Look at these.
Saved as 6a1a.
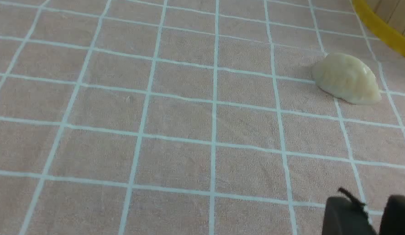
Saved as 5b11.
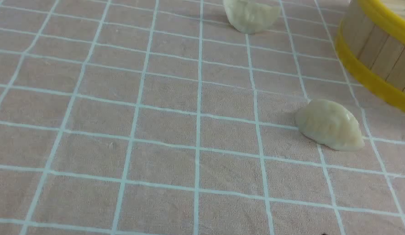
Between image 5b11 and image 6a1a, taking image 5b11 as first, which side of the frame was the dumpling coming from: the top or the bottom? The bottom.
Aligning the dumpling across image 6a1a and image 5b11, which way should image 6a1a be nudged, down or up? Down.
